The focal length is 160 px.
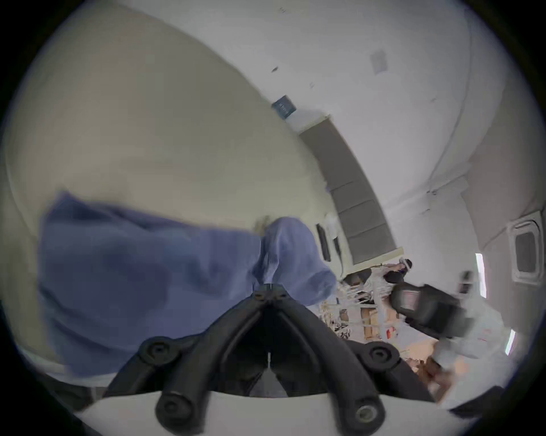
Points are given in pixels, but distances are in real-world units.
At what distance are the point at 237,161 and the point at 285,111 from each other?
1.114m

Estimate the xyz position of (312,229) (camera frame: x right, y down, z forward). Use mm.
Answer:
(130, 37, 533)

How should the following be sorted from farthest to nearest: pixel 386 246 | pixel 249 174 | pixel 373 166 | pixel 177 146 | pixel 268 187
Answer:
pixel 373 166 > pixel 386 246 > pixel 268 187 > pixel 249 174 > pixel 177 146

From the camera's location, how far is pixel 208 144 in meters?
0.239

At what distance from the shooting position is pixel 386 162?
2040 mm

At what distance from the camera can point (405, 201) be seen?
379.2 cm

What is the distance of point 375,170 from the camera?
7.190 ft

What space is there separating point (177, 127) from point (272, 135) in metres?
0.462

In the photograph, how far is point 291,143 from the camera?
2.649 feet

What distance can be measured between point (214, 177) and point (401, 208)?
18.351 feet

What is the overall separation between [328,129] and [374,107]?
66.2 centimetres

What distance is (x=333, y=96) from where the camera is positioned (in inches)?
40.07

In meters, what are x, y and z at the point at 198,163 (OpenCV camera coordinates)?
(-0.107, -0.078, 0.205)

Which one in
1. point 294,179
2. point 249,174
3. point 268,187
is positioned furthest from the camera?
point 294,179

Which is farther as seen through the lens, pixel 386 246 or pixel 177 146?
pixel 386 246

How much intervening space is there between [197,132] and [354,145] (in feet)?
6.160

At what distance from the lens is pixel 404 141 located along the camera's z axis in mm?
1620

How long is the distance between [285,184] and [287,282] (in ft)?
1.010

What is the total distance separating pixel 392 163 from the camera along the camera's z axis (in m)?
2.067

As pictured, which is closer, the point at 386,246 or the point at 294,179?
the point at 294,179

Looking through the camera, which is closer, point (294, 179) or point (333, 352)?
point (333, 352)

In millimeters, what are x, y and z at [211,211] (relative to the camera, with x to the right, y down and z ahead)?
(-80, -9, 199)

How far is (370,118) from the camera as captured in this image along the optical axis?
49.31 inches
